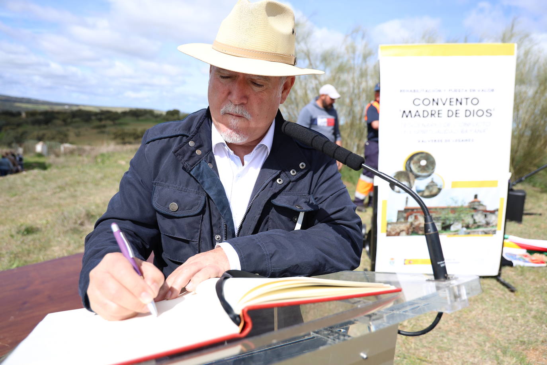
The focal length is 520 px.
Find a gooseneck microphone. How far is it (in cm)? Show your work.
Pixel: (358, 165)
Endpoints: (286, 120), (447, 275)
Size in the image = sqrt((447 - 286)^2 + (275 - 120)^2) = 223 px
Physical size ≈ 37.4 cm
Distance from the camera = focal length * physical size / size in the image = 520 * 37.4 / 223 = 87.2 cm
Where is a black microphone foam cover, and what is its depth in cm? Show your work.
Pixel: (323, 144)
Endpoints: (283, 124), (362, 164)
Size in the image = sqrt((362 - 283)^2 + (164 - 124)^2) = 89 px
Physical size ≈ 15.3 cm
Distance from the camera = focal length * physical size / size in the image = 520 * 15.3 / 89 = 89.4 cm
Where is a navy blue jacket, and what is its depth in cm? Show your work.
Pixel: (211, 212)
Endpoints: (110, 201), (358, 216)
Size in the image = sqrt((358 - 110)^2 + (216 - 201)^2) = 248 px
Physical size ≈ 48.7 cm
Distance from the camera = focal length * physical size / size in the image = 520 * 48.7 / 248 = 102.1 cm
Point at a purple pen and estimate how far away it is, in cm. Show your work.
Pixel: (131, 258)
Endpoints: (113, 223), (157, 315)
Size in the image = sqrt((157 - 113)^2 + (315 - 223)^2) = 102 px
Physical size ≈ 14.3 cm
Distance from the camera = focal length * physical size / size in the image = 520 * 14.3 / 102 = 72.9 cm
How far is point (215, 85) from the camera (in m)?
1.01
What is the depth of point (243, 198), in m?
1.08
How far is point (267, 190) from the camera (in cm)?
104.1
